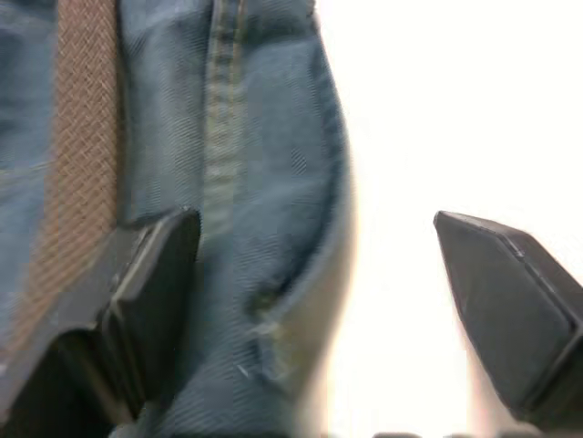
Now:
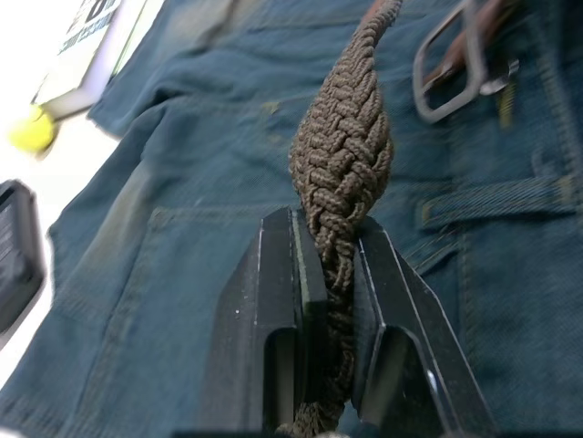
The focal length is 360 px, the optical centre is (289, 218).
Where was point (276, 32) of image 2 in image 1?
out of view
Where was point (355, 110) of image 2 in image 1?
moved
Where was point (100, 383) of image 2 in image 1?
out of view
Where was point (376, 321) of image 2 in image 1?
on the gripper
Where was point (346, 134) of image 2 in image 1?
moved
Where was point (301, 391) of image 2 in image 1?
on the gripper
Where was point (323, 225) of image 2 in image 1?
moved
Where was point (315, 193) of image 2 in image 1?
moved
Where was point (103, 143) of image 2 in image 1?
out of view
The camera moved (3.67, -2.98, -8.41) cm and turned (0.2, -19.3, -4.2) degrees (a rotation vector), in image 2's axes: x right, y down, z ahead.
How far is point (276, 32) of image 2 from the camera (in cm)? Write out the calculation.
Match in image 1: out of view, so can't triangulate
Estimated depth ≈ 29.2 cm
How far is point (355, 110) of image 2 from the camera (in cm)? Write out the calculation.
Match in image 1: it moved, so can't triangulate
Estimated depth ≈ 8.0 cm
